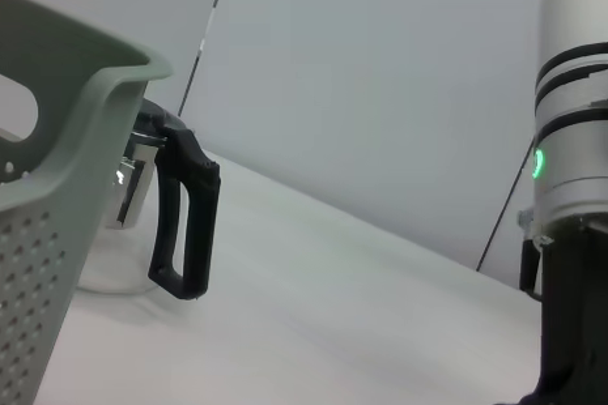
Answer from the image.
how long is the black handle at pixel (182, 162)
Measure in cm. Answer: 10.8 centimetres.
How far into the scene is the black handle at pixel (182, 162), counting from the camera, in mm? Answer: 499 millimetres.
